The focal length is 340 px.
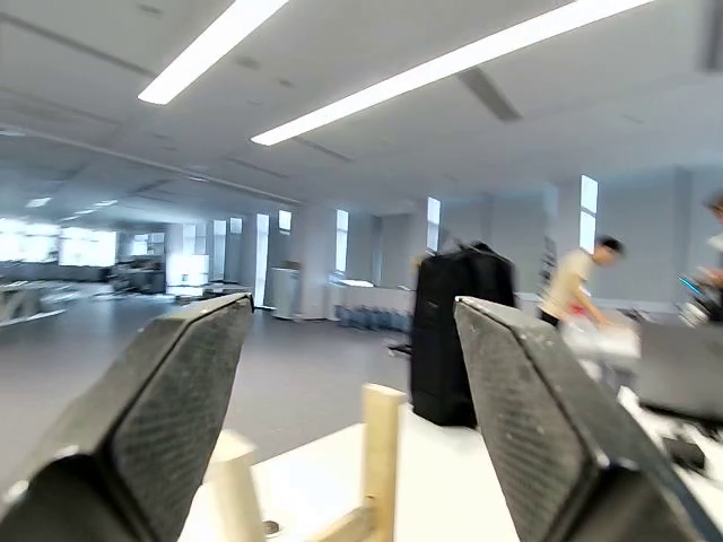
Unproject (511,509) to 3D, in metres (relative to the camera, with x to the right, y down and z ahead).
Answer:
(0.030, 0.045, 0.069)

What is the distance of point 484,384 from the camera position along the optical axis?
3.12 inches

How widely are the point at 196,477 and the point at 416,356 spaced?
0.840 metres

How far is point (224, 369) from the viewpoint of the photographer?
8.3cm

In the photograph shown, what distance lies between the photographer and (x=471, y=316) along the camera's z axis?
86mm

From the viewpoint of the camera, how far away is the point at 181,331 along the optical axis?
6.8cm

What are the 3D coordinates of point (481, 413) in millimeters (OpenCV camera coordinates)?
(29, 30, 82)

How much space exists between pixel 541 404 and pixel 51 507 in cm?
7.5

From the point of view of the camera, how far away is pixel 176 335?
0.067 meters

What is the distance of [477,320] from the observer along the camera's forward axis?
0.082 meters

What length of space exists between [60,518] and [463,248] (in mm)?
868

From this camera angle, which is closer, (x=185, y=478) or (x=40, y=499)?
(x=40, y=499)

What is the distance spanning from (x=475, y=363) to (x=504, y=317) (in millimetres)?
16

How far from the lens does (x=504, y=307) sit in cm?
8.3

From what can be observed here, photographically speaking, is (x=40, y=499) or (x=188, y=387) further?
(x=188, y=387)

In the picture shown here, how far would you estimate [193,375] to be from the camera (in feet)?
0.227

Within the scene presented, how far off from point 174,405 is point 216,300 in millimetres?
29

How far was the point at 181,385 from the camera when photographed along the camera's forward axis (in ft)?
0.215

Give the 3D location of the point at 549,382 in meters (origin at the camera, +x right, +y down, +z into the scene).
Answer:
(0.032, 0.016, 0.058)

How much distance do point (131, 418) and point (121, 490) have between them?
1.1 centimetres
